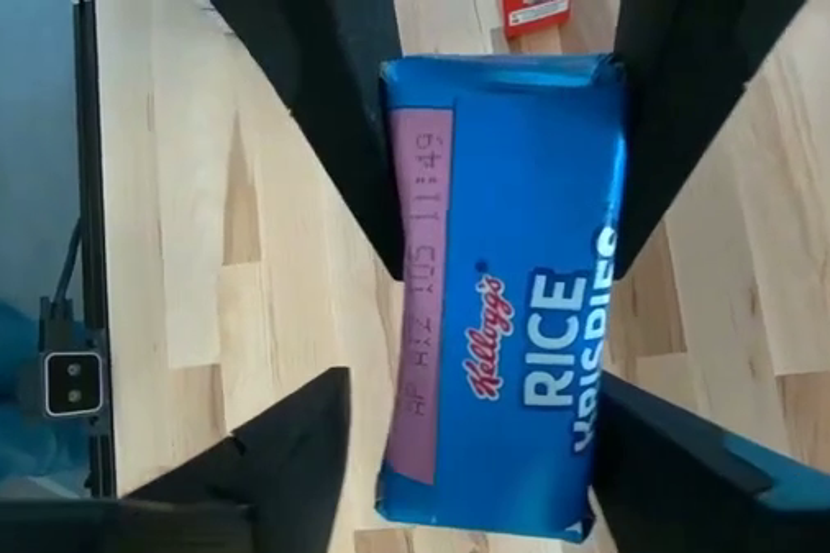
The distance between the lens and the box seen at (497, 296) is 75 millimetres.
The gripper is lined up with the box seen at (497, 296) once it moves 1 millimetre right and 29 millimetres up.
